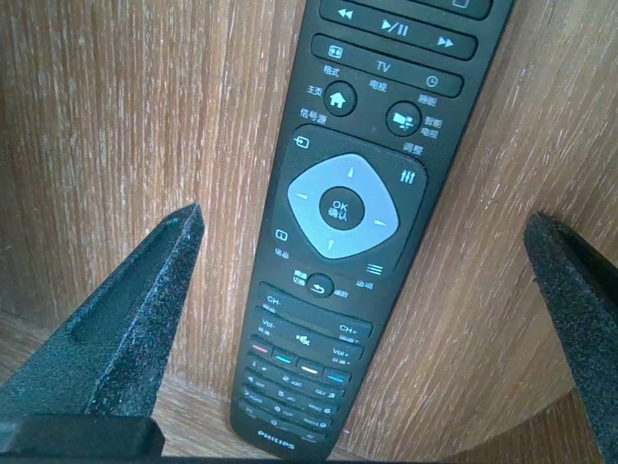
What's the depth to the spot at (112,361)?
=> 73 millimetres
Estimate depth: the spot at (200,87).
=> 143 millimetres
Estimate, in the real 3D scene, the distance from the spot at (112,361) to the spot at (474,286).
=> 113 millimetres
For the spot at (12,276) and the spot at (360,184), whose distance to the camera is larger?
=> the spot at (12,276)
